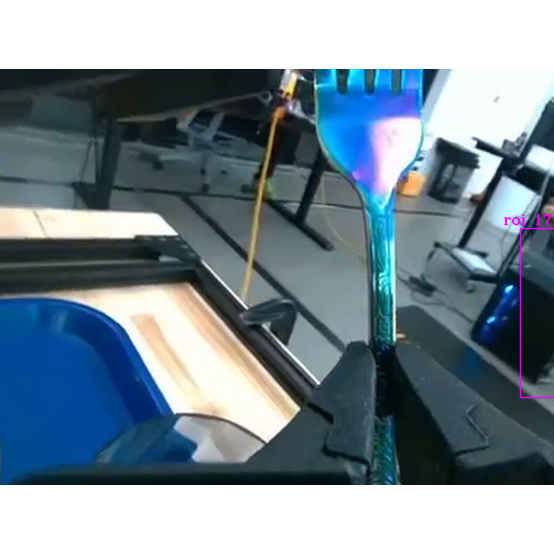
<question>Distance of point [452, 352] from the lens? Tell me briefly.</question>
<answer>Looking through the camera, point [452, 352] is about 243 centimeters away.</answer>
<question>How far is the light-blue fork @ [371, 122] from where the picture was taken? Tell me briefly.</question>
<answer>The light-blue fork @ [371, 122] is at a depth of 10 centimeters.</answer>
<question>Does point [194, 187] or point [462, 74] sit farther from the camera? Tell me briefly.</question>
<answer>Comparing point [194, 187] with point [462, 74], the object at greater depth is point [462, 74].</answer>
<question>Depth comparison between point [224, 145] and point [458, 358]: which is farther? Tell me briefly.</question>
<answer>Comparing point [224, 145] with point [458, 358], the object at greater depth is point [224, 145].</answer>
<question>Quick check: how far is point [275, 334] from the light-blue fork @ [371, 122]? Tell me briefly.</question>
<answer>Point [275, 334] and the light-blue fork @ [371, 122] sit about 44 centimeters from each other.</answer>
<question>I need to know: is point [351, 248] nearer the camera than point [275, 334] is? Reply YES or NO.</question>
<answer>NO</answer>
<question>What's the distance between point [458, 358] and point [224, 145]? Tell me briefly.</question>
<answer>The distance from point [458, 358] to point [224, 145] is 226 centimeters.</answer>
